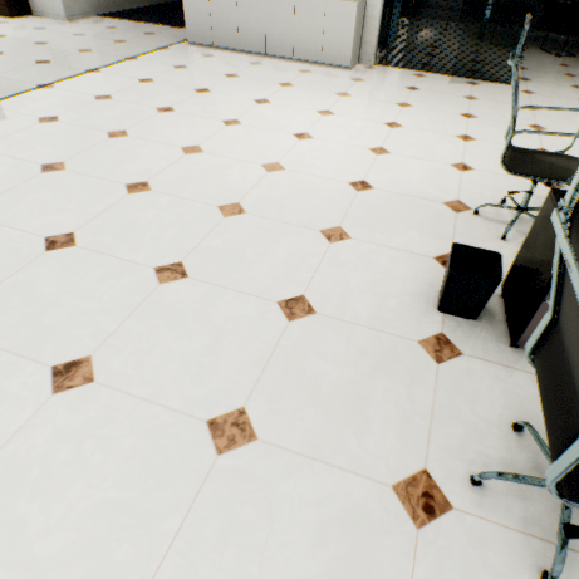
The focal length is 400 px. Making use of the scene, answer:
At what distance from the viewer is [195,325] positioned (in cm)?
200

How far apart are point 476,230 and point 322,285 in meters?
1.29

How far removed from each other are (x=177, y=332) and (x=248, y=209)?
3.93ft

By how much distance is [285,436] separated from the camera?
1568 millimetres

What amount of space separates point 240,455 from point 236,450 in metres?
0.03

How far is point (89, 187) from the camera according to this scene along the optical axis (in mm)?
2994

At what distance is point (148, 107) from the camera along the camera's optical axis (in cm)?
430

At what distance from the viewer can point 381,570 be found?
123cm

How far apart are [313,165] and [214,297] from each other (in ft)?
5.84

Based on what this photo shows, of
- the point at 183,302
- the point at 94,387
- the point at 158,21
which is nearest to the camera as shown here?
the point at 94,387

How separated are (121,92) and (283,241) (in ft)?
10.9

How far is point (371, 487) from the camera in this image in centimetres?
142

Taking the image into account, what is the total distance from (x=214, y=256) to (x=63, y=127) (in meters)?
2.46

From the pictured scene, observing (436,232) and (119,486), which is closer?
(119,486)

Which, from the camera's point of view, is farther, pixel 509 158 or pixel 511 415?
pixel 509 158

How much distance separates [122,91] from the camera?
4661mm

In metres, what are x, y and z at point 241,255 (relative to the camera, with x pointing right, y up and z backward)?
(-0.28, 0.20, -2.44)

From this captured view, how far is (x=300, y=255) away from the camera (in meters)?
2.46

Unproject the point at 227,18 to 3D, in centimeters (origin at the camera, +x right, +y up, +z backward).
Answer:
(-87, 393, -601)

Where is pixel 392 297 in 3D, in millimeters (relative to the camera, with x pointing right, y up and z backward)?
(577, -44, -2201)

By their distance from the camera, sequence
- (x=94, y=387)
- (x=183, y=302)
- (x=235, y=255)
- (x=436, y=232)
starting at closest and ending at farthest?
1. (x=94, y=387)
2. (x=183, y=302)
3. (x=235, y=255)
4. (x=436, y=232)

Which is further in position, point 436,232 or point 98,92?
point 98,92

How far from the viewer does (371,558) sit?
1.25 m
